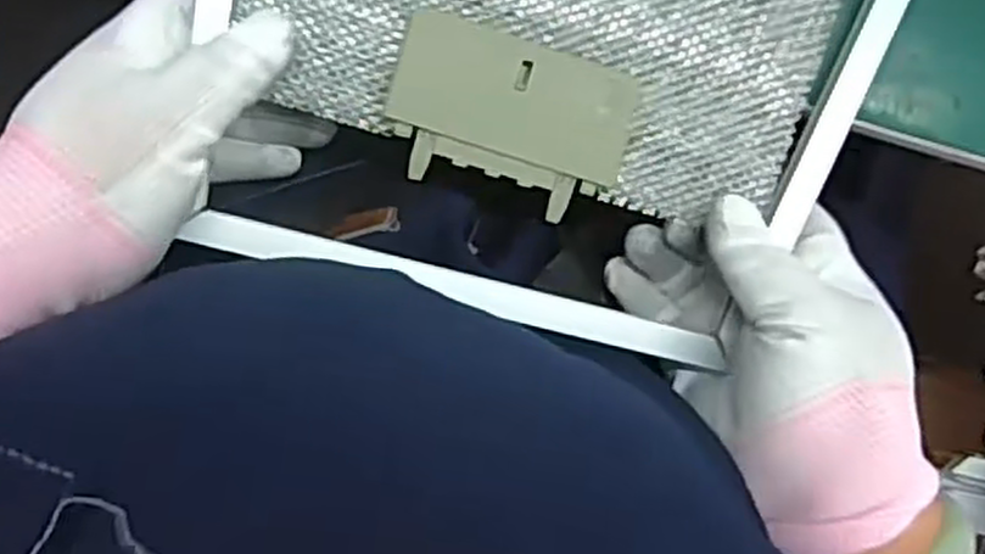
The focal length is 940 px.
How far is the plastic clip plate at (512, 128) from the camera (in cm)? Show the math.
Endpoints: (389, 81), (624, 157)
Actual size: about 8.7 cm
Size in pixels = sqrt((624 - 389)^2 + (157 - 81)^2) = 247 px
Distance = focal length * actual size / size in pixels = 940 * 8.7 / 247 = 33.1 cm
